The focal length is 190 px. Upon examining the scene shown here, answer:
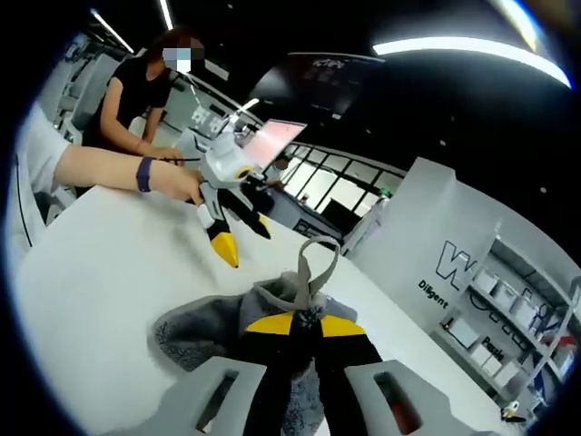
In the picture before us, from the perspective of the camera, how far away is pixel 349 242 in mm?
2582

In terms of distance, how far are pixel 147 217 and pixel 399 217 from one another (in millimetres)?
2787

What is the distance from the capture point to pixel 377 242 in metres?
2.591

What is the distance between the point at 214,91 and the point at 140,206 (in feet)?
19.407

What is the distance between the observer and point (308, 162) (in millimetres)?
5545

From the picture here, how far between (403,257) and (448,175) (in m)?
1.396

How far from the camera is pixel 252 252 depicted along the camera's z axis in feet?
1.335

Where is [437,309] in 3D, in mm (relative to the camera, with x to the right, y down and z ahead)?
(1679, 1018, 1779)

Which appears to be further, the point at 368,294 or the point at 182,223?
the point at 368,294

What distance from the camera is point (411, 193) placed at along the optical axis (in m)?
2.452

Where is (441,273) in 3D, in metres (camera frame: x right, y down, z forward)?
(1.784, 0.596, 1.917)

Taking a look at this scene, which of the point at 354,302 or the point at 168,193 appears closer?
the point at 168,193

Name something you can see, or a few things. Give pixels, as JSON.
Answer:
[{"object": "counter", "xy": [91, 272]}]

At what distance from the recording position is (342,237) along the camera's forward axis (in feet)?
8.841

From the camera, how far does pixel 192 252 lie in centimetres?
25.7

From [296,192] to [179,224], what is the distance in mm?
5190

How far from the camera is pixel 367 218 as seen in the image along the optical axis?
254.8 centimetres

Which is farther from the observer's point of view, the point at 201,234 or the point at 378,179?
the point at 378,179
